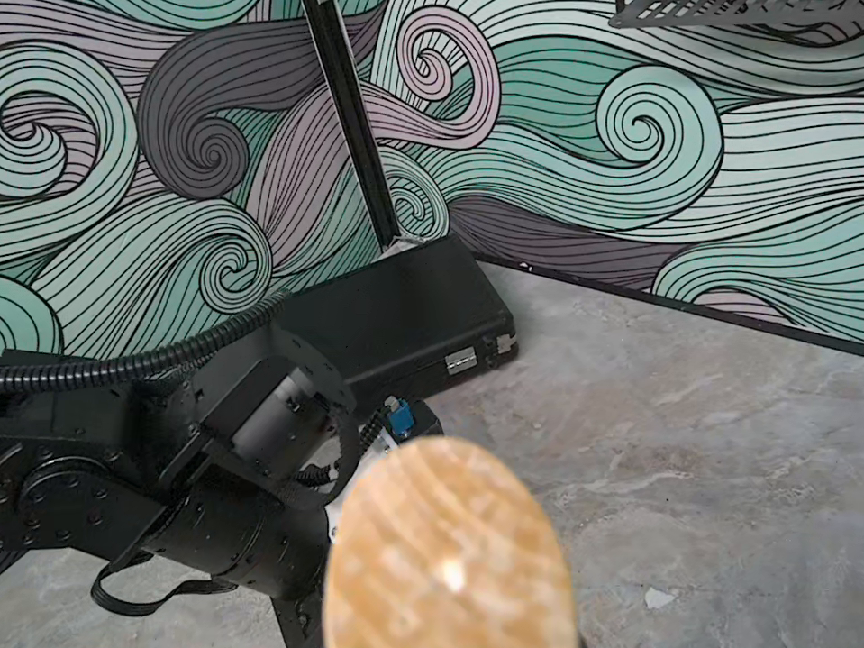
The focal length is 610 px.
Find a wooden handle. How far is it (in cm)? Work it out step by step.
Location: (497, 627)
Opposite edges: (324, 635), (577, 635)
Size in pixels = 577 - 324 = 253 px
Actual size ≈ 2.8 cm
Depth = focal length × actual size / size in pixels = 610 × 2.8 / 253 = 6.8 cm
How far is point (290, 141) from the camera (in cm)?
85.7
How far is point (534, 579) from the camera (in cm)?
7.0
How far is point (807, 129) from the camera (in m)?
0.57
